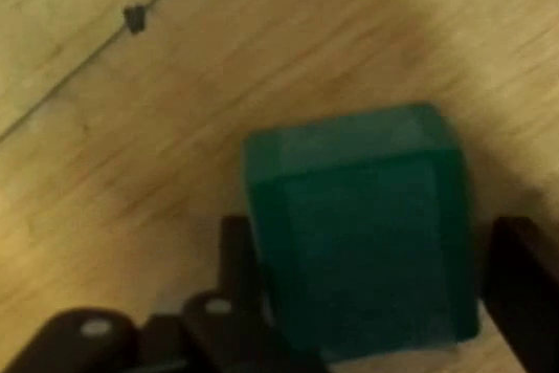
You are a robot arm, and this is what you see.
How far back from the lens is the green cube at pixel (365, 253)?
14.7cm
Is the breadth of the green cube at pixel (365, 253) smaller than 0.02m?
No
